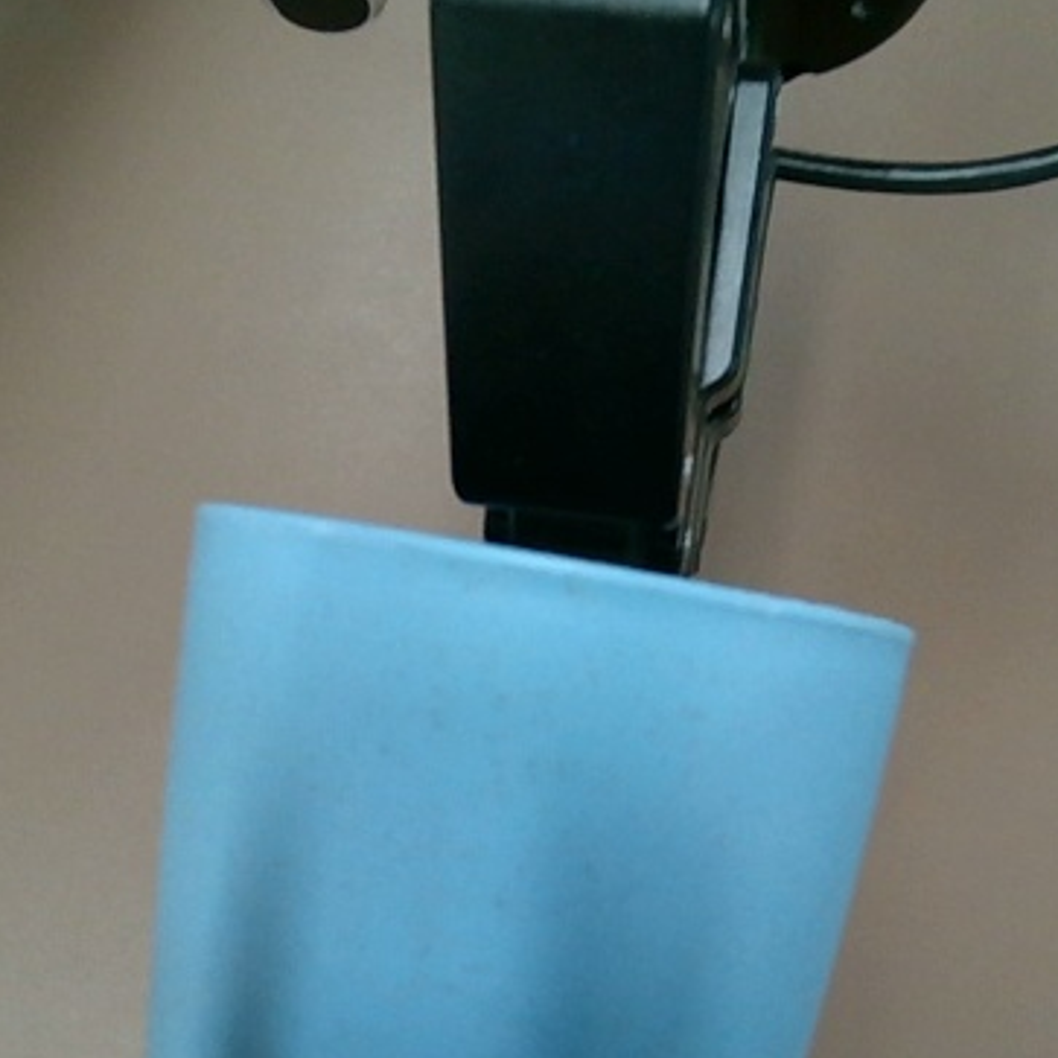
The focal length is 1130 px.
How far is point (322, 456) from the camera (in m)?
0.550
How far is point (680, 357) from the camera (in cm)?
18.6
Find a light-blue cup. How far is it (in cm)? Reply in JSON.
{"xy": [520, 814], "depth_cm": 9.0}
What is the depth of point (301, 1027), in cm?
9.6
